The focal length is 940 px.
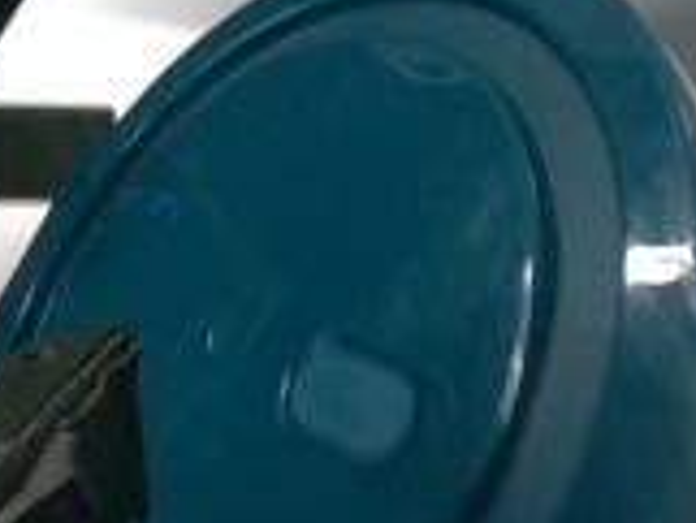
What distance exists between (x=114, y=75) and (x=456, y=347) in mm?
285

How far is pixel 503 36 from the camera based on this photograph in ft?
0.447

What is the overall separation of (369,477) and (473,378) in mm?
18

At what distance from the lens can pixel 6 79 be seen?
431 mm

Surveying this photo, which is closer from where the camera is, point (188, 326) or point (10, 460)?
point (10, 460)

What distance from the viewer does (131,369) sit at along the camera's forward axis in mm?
93

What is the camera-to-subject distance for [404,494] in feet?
0.359

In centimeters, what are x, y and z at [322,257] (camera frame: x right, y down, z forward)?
(-0.3, 0.0, 13.7)

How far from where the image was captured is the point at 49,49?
1.369 feet

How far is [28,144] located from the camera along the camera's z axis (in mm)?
231

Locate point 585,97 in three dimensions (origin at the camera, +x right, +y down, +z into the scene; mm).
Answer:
(31, -21, 121)

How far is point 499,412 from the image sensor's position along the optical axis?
106 millimetres

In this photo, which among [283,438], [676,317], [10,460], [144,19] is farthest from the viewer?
[144,19]

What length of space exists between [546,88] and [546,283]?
0.099ft

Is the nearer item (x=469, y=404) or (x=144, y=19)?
(x=469, y=404)

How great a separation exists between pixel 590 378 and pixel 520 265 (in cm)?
1.8

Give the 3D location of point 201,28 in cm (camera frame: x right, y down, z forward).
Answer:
(-5.1, -8.2, 34.2)

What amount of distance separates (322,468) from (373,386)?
0.012m

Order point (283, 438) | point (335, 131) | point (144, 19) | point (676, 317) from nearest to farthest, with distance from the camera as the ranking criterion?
point (676, 317), point (283, 438), point (335, 131), point (144, 19)

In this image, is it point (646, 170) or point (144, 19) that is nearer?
point (646, 170)

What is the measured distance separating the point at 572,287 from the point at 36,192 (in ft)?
0.533

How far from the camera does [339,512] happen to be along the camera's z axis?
115 millimetres

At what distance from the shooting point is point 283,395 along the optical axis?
0.130 metres
